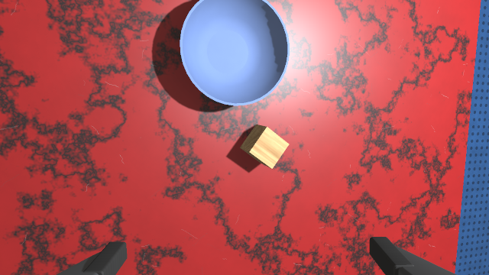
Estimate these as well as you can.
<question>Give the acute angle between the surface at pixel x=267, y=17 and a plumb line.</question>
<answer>27°.</answer>
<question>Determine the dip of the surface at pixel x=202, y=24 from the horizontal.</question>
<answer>46°.</answer>
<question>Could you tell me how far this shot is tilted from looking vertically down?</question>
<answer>20°.</answer>
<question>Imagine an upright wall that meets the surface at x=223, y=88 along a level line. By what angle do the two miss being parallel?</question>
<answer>42°.</answer>
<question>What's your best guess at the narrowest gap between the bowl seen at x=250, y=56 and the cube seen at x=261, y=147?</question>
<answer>3.8 cm.</answer>
